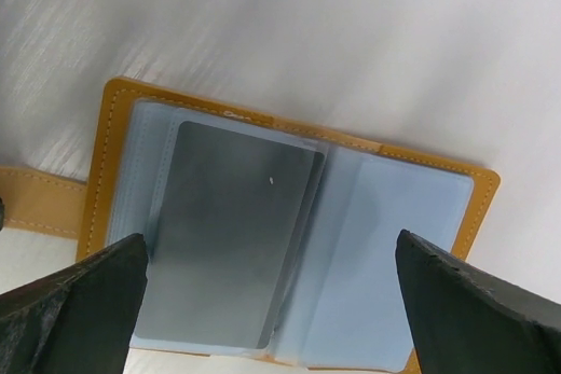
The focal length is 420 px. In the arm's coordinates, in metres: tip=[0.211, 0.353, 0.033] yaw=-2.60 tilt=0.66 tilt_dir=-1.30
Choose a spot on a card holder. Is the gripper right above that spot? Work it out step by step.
Card holder: pixel (258, 275)
Spot straight below the gripper: (267, 231)
Error right in the image ≈ -0.004 m
Error up in the image ≈ -0.018 m
Image right, in the arm's axes = (cos(yaw), sin(yaw)) = (cos(-2.60), sin(-2.60)) = (-0.857, -0.516)
Image up, in the arm's axes = (-sin(yaw), cos(yaw)) = (0.516, -0.857)
Move = error right × image right + error up × image up = -0.004 × (-0.857, -0.516) + (-0.018) × (0.516, -0.857) = (-0.006, 0.017) m
Goal = tip + move = (0.211, 0.353) + (-0.006, 0.017) = (0.205, 0.370) m
Length of the move = √((-0.006)² + 0.017²) = 0.018 m
Lined up (within 0.02 m)? 0.018 < 0.02, so yes
